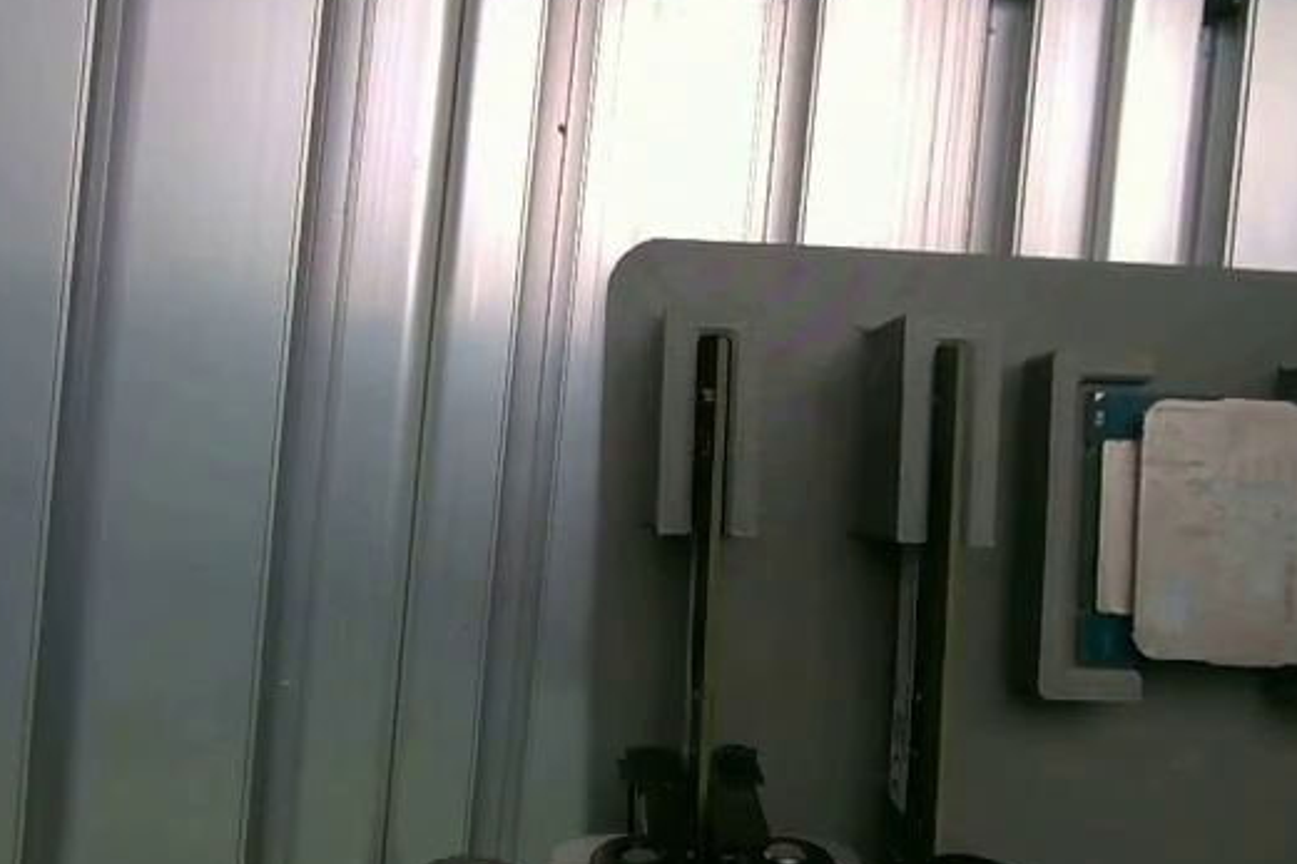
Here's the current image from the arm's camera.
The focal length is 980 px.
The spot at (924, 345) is 2.9 centimeters above the tabletop.
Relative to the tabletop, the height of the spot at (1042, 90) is 0.0 centimeters.
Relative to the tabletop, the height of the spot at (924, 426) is 2.9 centimeters.
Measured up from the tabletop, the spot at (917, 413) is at 2.9 centimeters.
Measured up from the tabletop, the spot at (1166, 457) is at 2.2 centimeters.
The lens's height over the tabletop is 17.7 centimeters.
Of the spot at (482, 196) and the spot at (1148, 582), the spot at (1148, 582) is higher.
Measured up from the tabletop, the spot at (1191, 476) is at 2.2 centimeters.
